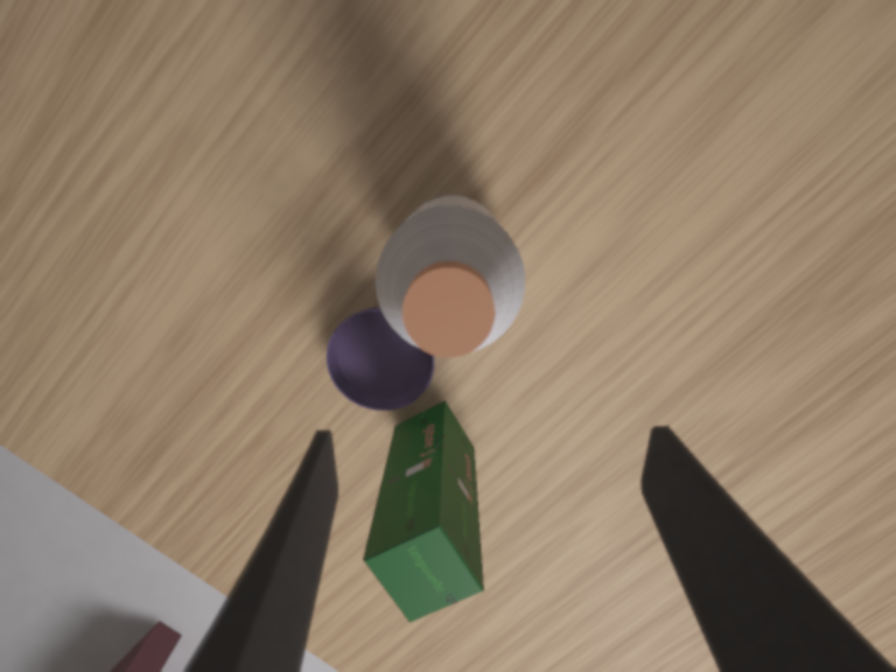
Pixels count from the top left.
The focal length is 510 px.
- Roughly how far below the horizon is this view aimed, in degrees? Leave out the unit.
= 72
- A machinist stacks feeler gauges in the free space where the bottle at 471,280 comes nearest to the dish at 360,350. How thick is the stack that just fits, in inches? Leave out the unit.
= 0.6
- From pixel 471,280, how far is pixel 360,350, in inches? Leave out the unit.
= 6.9
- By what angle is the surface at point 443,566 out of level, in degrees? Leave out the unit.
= 0
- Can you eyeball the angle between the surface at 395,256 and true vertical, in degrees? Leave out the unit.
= 31
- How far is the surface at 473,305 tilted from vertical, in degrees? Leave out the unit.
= 90
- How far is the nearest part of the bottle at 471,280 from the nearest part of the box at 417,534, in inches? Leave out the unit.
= 2.7
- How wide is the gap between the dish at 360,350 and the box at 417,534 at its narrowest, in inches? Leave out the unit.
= 0.5
